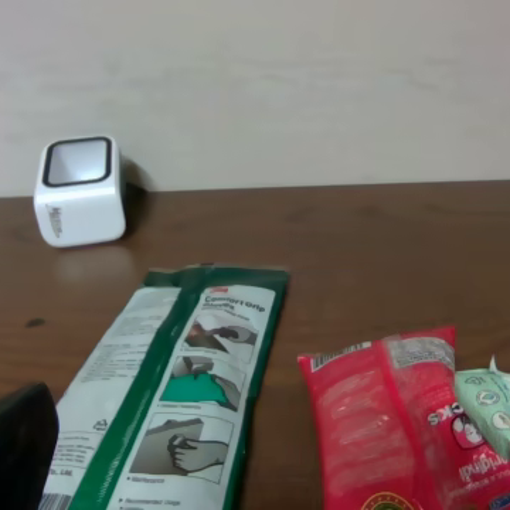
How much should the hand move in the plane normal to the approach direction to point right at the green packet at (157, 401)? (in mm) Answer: 77 millimeters to the left / 131 millimeters down
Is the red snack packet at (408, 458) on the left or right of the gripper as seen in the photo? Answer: right
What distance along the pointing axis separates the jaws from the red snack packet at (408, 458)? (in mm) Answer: 95 millimeters
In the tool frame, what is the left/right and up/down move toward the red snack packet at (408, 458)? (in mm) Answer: 64 millimeters to the right / 118 millimeters down
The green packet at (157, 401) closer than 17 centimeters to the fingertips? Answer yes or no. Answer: no
